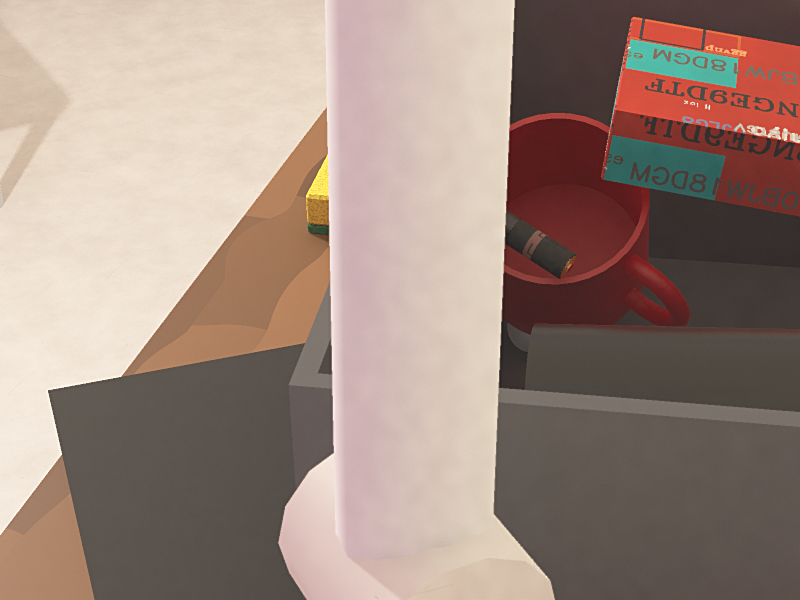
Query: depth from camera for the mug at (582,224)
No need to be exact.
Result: 36 in
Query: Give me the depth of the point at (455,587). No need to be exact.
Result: 19 in
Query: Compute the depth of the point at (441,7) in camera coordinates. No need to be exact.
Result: 16 in
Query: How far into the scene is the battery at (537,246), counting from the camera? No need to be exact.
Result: 32 in
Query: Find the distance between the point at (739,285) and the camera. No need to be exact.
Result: 38 in
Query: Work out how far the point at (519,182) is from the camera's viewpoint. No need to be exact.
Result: 35 in
